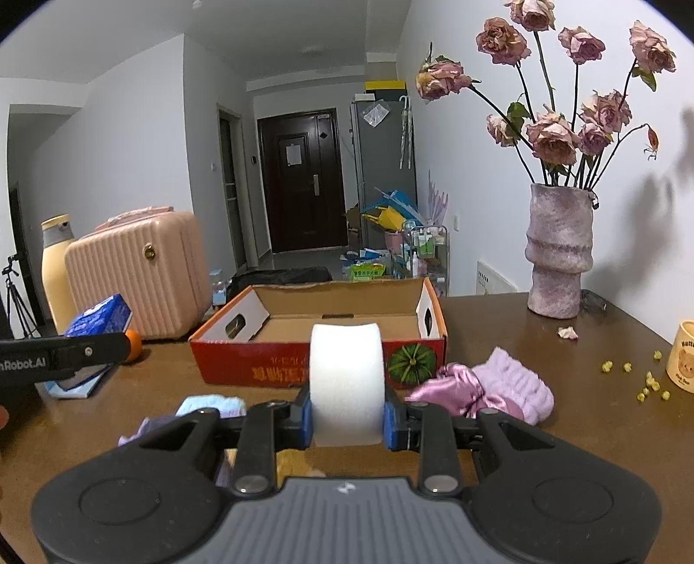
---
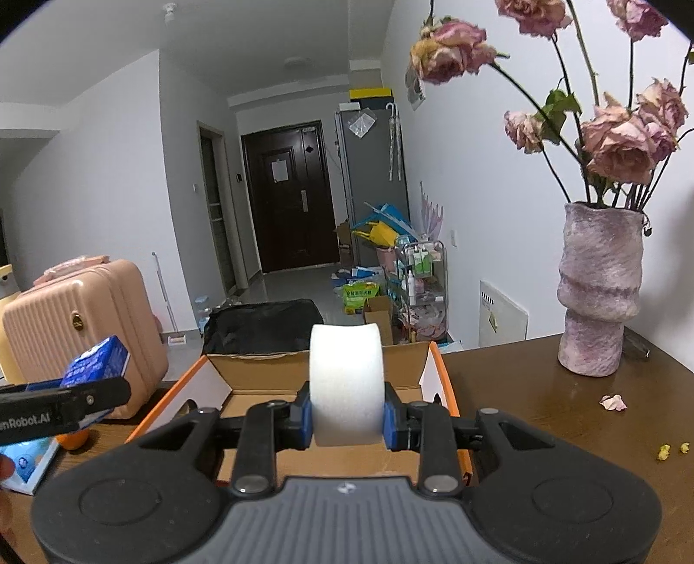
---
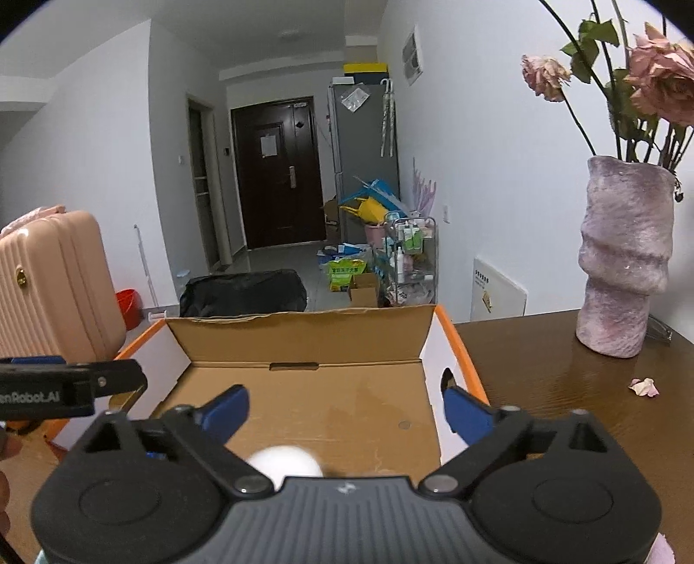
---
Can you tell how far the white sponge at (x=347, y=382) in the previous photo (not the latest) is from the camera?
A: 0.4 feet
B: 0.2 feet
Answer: A
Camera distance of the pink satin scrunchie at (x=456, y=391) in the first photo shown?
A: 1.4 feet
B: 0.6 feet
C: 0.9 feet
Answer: C
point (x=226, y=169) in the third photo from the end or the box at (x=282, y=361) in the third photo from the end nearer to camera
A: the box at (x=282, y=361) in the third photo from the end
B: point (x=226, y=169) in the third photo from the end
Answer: A
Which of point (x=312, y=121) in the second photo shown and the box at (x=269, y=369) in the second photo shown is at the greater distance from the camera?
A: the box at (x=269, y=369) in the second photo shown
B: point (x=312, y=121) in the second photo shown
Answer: B
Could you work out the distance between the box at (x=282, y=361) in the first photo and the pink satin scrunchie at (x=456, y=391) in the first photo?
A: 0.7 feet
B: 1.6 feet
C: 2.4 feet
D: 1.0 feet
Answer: A
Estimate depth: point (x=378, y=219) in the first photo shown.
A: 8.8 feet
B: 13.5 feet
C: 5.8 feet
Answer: A
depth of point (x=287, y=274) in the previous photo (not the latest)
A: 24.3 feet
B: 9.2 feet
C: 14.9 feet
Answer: C
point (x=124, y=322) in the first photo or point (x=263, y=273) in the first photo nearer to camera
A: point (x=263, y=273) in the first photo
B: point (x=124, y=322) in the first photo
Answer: B
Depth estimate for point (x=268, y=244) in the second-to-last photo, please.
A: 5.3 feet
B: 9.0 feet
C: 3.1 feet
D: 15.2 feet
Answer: D
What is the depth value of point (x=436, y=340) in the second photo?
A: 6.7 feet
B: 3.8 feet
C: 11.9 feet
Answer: A
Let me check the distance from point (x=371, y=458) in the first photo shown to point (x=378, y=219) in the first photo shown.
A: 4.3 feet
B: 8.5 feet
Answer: B
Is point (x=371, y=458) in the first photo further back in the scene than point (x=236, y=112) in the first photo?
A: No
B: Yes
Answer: A
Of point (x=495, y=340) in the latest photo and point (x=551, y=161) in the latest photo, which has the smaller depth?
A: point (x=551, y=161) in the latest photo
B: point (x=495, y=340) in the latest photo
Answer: B
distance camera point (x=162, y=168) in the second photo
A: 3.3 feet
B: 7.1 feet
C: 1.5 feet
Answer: B
